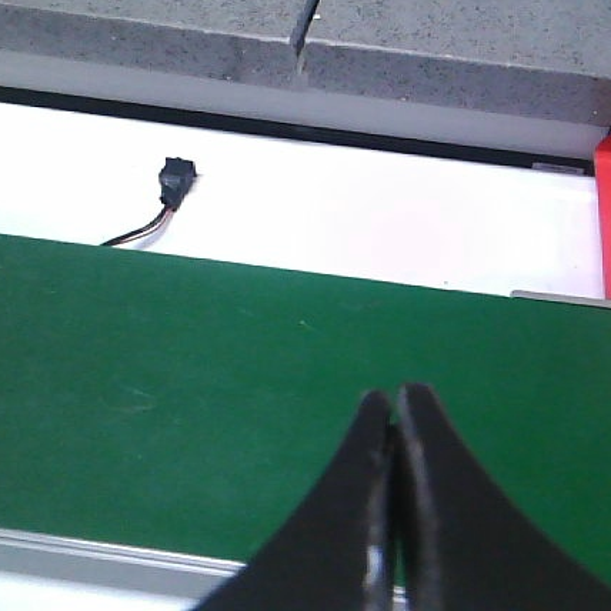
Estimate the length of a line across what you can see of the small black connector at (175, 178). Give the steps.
True size: about 3.7 cm
Edges: (164, 205), (184, 159)
Apparent size = sqrt((184 - 164)^2 + (205 - 159)^2) = 50 px
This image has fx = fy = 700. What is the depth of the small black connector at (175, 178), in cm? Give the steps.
Distance from the camera = focal length * true size / apparent size = 700 * 3.7 / 50 = 51.8 cm
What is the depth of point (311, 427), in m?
0.319
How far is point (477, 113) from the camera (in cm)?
50.3
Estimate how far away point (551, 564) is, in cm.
6.6
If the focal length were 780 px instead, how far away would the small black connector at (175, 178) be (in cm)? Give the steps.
Distance from the camera = focal length * true size / apparent size = 780 * 3.7 / 50 = 57.7 cm
